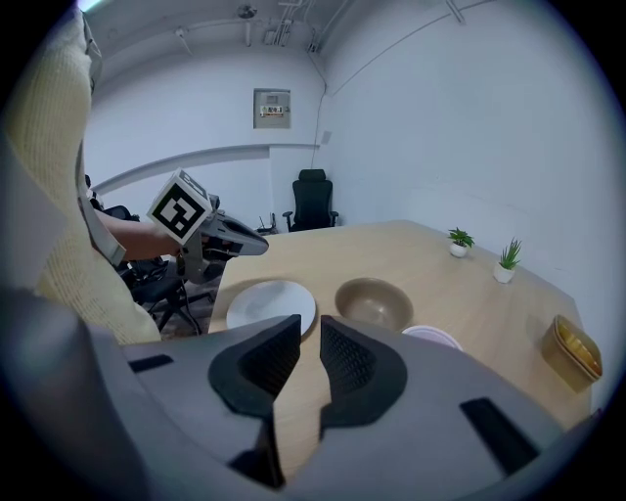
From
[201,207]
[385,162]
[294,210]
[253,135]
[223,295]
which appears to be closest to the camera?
[201,207]

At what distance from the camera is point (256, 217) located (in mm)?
1937

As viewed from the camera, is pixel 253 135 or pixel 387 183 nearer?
pixel 387 183

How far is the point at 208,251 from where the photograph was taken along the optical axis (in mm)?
203

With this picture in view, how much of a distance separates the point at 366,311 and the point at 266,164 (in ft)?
6.515

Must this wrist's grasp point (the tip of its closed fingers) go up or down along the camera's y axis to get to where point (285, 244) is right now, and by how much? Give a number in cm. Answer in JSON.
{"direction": "up", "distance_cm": 5.7}

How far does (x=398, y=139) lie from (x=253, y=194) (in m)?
1.694

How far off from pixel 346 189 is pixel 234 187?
1389 mm

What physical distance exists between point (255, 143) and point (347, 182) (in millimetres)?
1195

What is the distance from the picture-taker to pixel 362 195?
4.289ft

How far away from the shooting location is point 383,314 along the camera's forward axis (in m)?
0.230

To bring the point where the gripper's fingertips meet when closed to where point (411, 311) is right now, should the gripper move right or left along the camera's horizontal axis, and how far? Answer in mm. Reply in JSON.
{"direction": "right", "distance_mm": 147}

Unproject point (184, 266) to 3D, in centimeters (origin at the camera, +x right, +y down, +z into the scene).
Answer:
(-20.3, 3.4, 19.0)

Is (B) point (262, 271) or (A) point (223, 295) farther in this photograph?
(B) point (262, 271)

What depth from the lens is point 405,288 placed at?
0.288m

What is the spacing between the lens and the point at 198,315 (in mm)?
1009

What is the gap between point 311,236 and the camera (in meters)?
0.597

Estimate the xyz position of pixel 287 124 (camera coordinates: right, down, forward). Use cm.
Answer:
(-31.5, -150.0, 152.7)

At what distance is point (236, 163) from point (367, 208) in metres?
1.630

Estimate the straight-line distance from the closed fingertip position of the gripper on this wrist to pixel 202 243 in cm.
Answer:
18.0

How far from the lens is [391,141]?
86.1cm

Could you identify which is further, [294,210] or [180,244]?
[294,210]

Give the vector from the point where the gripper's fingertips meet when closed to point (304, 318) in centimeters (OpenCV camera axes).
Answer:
(-0.6, 6.8, 12.2)

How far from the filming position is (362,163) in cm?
121.6

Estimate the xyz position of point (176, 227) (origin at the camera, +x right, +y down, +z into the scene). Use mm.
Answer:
(-170, -22, 146)

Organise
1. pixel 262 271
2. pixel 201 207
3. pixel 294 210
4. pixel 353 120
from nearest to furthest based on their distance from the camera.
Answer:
pixel 201 207, pixel 262 271, pixel 353 120, pixel 294 210

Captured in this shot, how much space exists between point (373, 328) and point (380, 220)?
3.978ft
